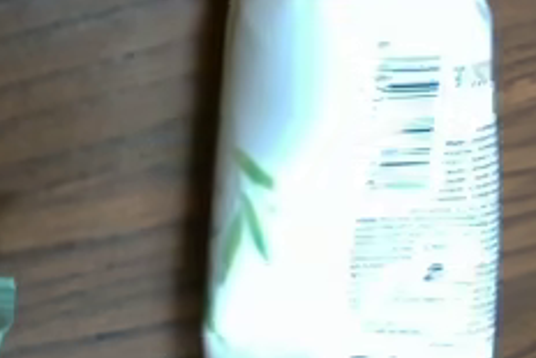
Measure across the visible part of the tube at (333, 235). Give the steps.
Actual span ≈ 5.9 cm
Opposite edges: (213, 235), (497, 235)
Apparent span = 497 - 213 = 284 px
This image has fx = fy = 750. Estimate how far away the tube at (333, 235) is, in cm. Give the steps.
Distance from the camera = focal length · actual span / apparent span = 750 · 5.9 / 284 = 15.6 cm
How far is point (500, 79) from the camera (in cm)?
19.2
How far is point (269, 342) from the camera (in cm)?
15.0
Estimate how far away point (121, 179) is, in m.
0.164
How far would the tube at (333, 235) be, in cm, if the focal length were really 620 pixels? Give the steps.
Distance from the camera = focal length · actual span / apparent span = 620 · 5.9 / 284 = 12.9 cm
